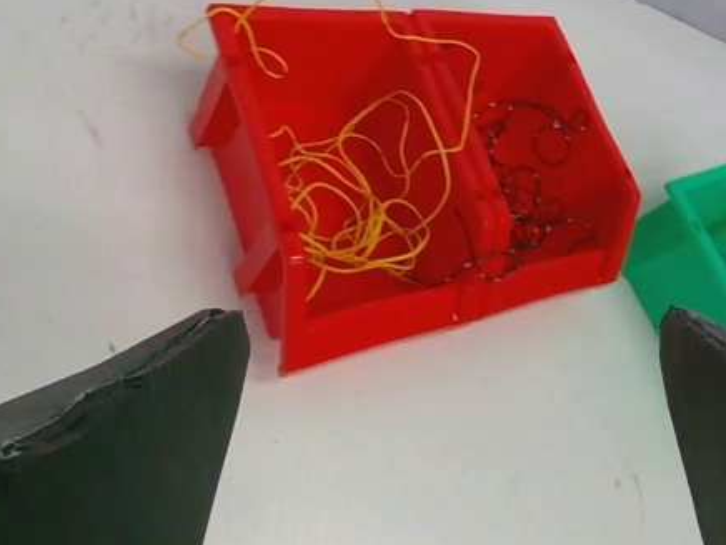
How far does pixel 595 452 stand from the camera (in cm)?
44.4

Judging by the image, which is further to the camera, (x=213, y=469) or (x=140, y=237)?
(x=140, y=237)

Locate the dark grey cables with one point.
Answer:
(525, 222)

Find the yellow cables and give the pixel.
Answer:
(362, 189)

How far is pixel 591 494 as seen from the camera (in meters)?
0.431

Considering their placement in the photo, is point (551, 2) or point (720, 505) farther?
point (551, 2)

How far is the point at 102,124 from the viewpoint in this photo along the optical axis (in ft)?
1.325

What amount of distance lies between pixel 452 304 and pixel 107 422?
1.031 feet

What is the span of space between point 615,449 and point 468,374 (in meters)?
0.112

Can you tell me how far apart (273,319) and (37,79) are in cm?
17.9

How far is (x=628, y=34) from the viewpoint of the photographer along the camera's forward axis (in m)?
0.645

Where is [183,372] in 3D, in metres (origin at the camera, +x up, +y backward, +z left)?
(-0.016, -0.123, 0.029)

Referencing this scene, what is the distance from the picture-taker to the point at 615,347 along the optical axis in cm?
48.4

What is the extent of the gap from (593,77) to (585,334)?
24.5 cm

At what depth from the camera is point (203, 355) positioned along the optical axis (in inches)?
5.14

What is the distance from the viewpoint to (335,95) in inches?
17.25

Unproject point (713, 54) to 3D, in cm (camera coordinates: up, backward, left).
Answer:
(22.5, -69.7, -36.2)

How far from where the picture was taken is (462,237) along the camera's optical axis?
39.8cm

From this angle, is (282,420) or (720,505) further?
(282,420)
